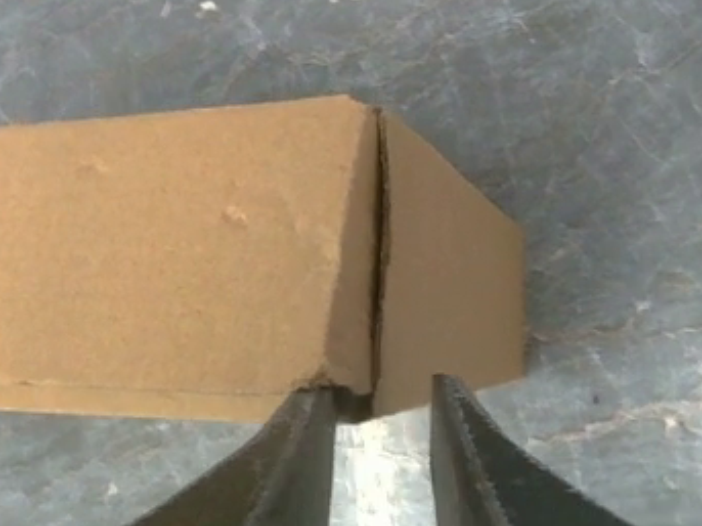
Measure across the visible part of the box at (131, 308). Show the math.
Physical span ~ 6.4 cm
Opposite edges: (122, 117), (136, 413)
Span in the image = sqrt((136 - 122)**2 + (413 - 117)**2) = 296 px
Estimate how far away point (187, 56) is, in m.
0.38
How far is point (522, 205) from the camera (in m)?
0.33
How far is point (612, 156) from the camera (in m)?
0.32
